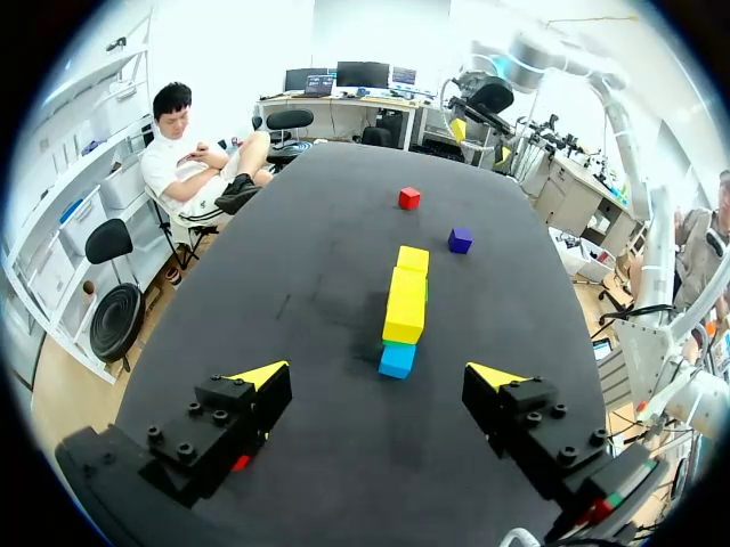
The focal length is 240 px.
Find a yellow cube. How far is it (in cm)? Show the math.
Location: (412, 259)
Edges: (398, 255), (428, 262)
Size in pixels = √((428 − 398)² + (262 − 255)²) = 31 px
Physical size ≈ 3.1 cm
Distance = focal length × physical size ÷ size in pixels = 240 × 3.1 ÷ 31 = 24.0 cm
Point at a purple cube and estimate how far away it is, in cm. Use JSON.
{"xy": [460, 239], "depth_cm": 36.5}
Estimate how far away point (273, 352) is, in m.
0.245
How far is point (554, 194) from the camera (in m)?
1.527
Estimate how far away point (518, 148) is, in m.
2.086
